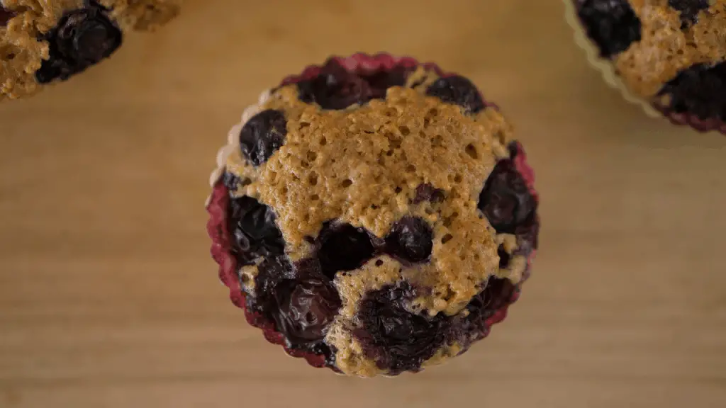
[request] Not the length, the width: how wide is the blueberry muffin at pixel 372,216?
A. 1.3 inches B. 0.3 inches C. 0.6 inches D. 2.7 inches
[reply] D
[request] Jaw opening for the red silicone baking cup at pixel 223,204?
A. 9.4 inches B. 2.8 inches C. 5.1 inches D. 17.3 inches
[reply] B
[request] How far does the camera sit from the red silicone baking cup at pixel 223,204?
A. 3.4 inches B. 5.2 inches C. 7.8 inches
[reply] C
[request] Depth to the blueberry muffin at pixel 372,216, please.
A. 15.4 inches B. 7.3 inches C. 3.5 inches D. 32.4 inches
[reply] B
